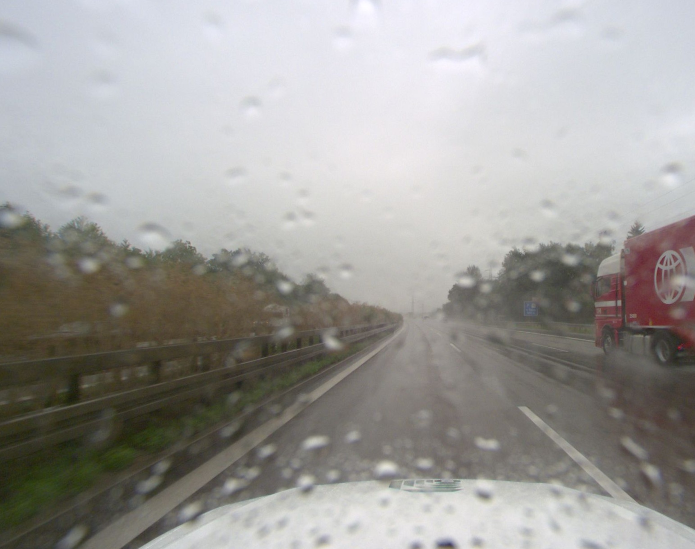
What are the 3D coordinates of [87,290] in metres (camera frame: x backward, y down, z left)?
(-6.22, 0.24, 3.22)

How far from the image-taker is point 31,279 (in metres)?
5.35

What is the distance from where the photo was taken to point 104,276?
6551mm

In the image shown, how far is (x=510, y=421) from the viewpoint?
5.84 m

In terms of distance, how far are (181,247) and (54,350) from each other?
273 ft

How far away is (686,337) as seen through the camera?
9.86m

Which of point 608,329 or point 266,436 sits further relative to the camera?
point 608,329

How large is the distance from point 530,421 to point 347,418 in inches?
107

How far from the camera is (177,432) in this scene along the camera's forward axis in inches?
209

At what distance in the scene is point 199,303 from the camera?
8101mm

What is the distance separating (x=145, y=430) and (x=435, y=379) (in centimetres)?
649

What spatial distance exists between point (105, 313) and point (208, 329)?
260cm

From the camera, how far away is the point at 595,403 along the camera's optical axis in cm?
662

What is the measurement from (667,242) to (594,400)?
7.15m

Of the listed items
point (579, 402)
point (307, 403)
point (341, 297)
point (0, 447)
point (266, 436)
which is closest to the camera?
point (0, 447)

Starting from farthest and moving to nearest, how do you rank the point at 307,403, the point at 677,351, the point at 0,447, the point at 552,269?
1. the point at 552,269
2. the point at 677,351
3. the point at 307,403
4. the point at 0,447

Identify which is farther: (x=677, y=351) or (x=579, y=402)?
(x=677, y=351)

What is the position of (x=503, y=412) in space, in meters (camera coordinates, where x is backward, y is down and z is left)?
(-6.30, 2.10, -2.43)

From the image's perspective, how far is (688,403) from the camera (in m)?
9.64

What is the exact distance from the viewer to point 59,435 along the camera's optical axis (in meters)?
4.12

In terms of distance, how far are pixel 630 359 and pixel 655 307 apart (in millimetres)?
1966

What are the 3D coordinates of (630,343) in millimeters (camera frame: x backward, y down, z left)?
(-12983, 2197, -9338)

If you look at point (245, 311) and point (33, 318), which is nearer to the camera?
point (33, 318)
